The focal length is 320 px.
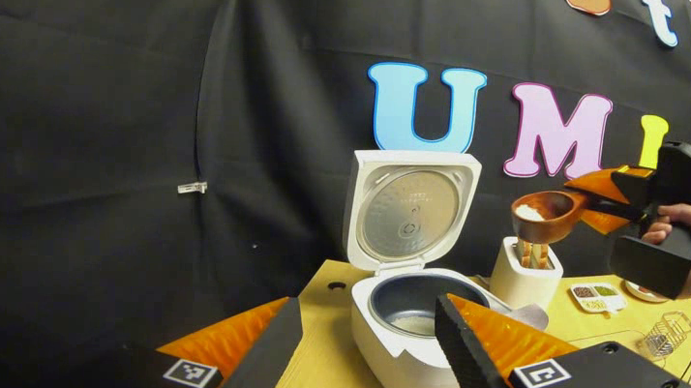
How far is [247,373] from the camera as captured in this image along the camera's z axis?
8.2cm

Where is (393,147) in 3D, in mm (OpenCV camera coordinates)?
(133, -146, 844)

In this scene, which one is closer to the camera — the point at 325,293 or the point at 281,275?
the point at 325,293

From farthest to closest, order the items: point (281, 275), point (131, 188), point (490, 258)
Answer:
point (281, 275) → point (490, 258) → point (131, 188)

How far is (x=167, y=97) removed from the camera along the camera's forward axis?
0.696 m

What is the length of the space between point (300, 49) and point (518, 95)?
651 millimetres

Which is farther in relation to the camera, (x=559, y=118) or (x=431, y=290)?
(x=559, y=118)

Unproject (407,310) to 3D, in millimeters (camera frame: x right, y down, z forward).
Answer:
(121, 268, 576)

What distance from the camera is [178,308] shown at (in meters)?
0.823

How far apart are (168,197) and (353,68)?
670 mm

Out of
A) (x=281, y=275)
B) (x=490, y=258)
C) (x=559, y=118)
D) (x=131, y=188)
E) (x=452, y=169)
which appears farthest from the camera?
(x=281, y=275)

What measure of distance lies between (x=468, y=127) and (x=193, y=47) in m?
0.836

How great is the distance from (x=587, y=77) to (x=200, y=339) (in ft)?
3.518

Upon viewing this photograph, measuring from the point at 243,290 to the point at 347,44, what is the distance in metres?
0.964

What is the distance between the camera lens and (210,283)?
95.5 cm

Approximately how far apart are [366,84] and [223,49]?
18.14 inches

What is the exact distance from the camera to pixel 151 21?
55.4cm

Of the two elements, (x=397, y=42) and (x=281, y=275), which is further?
(x=281, y=275)

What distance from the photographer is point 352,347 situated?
554mm

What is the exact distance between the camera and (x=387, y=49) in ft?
2.528

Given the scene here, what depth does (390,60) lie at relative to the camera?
778 millimetres

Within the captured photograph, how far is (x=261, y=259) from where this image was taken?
99.9cm

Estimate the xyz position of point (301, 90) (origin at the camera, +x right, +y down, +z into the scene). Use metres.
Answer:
(-0.128, -0.327, 0.819)
